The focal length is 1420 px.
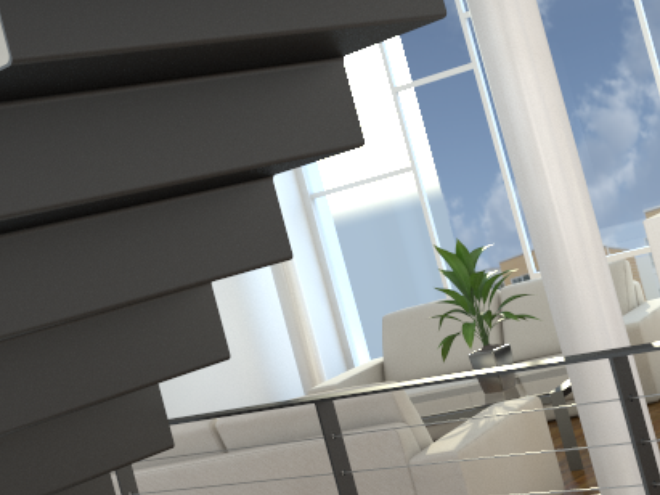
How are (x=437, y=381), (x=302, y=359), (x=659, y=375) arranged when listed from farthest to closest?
(x=302, y=359) > (x=659, y=375) > (x=437, y=381)

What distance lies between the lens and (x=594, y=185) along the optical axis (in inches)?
329

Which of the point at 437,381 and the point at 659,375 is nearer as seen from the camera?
the point at 437,381

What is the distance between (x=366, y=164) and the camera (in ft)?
29.3

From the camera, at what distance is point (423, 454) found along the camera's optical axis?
4105mm

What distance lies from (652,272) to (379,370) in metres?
2.08

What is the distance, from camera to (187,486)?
14.5 ft

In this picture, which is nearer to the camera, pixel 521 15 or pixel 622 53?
pixel 521 15

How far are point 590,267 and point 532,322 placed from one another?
11.7 feet

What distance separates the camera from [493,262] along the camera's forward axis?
8671mm

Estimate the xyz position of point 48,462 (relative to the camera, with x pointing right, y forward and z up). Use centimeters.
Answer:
(-56, 284, -43)

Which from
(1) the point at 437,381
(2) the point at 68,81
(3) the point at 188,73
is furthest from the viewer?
(1) the point at 437,381

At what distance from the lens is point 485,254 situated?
868 cm

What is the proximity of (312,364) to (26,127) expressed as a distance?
6.12m

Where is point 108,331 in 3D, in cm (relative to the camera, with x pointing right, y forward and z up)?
(-42, 270, -16)

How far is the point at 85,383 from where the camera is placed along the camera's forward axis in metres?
2.64

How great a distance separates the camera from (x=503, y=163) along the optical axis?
853 cm

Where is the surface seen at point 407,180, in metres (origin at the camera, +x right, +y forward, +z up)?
(0.47, 8.84, 0.41)

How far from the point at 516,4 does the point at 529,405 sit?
1.78 metres

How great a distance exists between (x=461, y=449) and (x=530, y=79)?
130 cm

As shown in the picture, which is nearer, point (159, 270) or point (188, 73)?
point (188, 73)

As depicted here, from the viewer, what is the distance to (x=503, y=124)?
3201 millimetres

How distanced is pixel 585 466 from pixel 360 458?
1242mm
